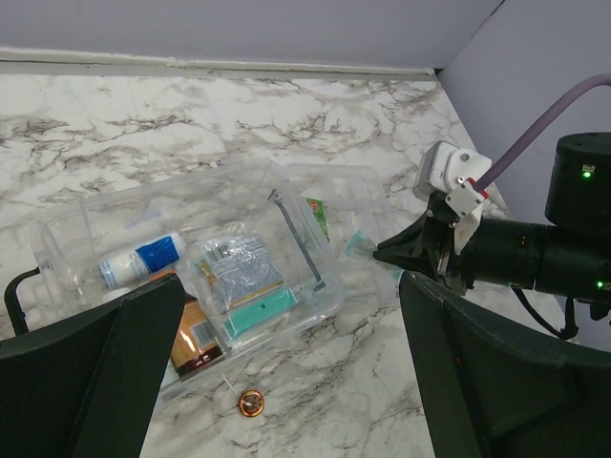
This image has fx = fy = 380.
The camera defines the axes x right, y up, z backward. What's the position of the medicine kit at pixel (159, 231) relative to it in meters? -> (-0.168, 0.003, -0.420)
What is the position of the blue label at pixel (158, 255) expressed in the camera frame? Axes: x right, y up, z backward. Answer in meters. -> (-0.153, -0.021, -0.377)
